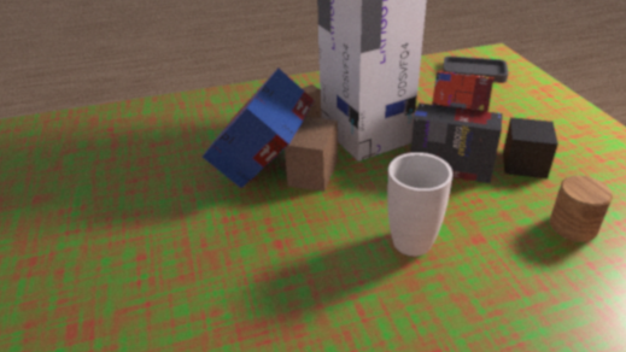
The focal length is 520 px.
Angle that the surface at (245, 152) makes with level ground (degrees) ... 90
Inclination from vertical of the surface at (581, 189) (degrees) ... 90
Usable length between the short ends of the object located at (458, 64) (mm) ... 77
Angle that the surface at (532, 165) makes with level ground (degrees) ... 90
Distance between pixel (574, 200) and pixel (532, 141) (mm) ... 87
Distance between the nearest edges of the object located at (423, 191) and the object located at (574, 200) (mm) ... 101
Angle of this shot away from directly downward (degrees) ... 53
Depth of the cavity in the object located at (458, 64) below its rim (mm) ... 8
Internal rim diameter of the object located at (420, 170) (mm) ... 43
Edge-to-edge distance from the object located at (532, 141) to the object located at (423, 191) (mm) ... 116
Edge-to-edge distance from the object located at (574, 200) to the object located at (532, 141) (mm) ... 48
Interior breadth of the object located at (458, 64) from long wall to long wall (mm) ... 43
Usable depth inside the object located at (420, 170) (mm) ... 68
